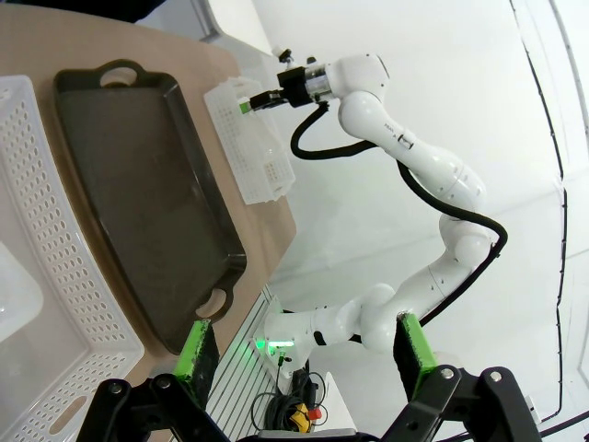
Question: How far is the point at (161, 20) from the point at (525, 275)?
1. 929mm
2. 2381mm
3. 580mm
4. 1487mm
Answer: 2

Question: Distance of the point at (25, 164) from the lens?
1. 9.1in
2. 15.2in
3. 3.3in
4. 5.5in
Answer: 1

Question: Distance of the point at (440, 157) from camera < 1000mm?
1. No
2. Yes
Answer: 2

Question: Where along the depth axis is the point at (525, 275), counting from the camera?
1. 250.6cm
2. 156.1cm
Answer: 2

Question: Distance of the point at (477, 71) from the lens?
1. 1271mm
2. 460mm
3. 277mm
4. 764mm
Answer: 1

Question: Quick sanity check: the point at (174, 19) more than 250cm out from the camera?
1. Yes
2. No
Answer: 2

